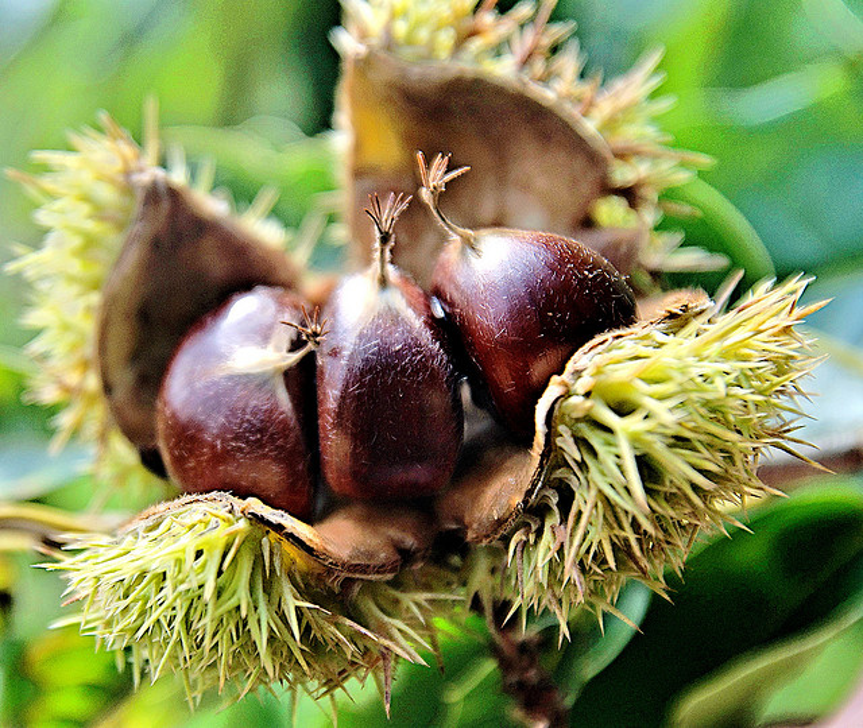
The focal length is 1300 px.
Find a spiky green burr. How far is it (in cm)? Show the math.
Pixel: (240, 603)
Edge pixels: (46, 566), (430, 635)
Apparent span = √((430 − 46)² + (635 − 566)²) = 390 px
Actual span ≈ 3.7 cm
Depth = focal length × actual span / apparent span = 1300 × 3.7 / 390 = 12.3 cm
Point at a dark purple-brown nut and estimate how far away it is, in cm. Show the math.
Pixel: (384, 384)
Edge pixels: (376, 198), (393, 498)
Apparent span = √((393 − 376)² + (498 − 198)²) = 300 px
Actual span ≈ 3.0 cm
Depth = focal length × actual span / apparent span = 1300 × 3.0 / 300 = 13.0 cm
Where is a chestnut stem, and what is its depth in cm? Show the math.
Pixel: (434, 192)
Edge pixels: (420, 151), (473, 251)
Apparent span = √((473 − 420)² + (251 − 151)²) = 113 px
Actual span ≈ 1.1 cm
Depth = focal length × actual span / apparent span = 1300 × 1.1 / 113 = 12.7 cm
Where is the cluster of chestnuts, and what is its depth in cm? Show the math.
Pixel: (379, 364)
Edge pixels: (161, 453), (614, 271)
Apparent span = √((614 − 161)² + (453 − 271)²) = 488 px
Actual span ≈ 4.9 cm
Depth = focal length × actual span / apparent span = 1300 × 4.9 / 488 = 13.1 cm
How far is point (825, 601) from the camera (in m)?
0.15
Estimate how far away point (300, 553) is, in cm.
12.4
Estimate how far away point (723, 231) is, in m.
0.17
